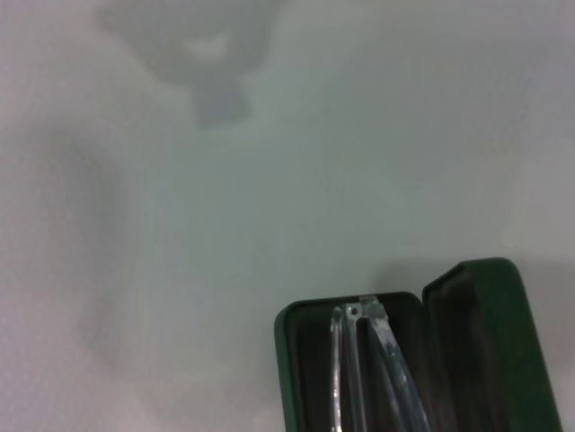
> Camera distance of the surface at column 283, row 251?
It's about 25.8 cm away.
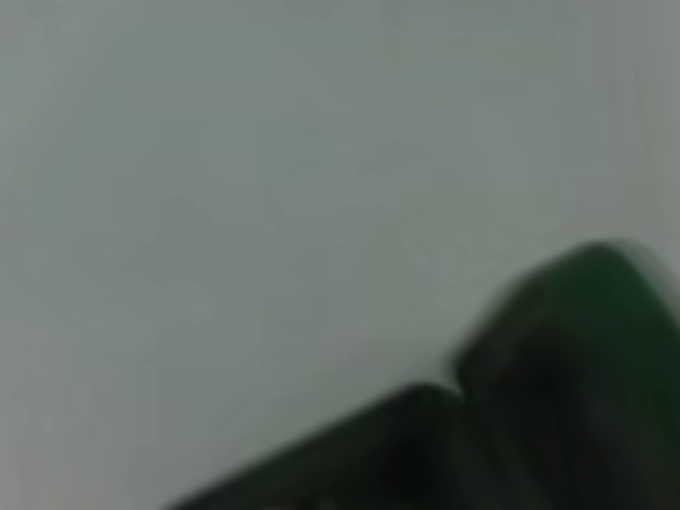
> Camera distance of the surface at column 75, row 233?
It's about 25.6 cm away.
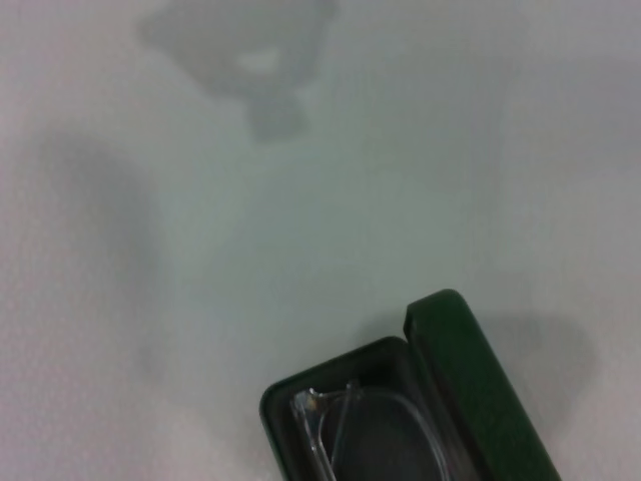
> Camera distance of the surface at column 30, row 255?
It's about 25.0 cm away.
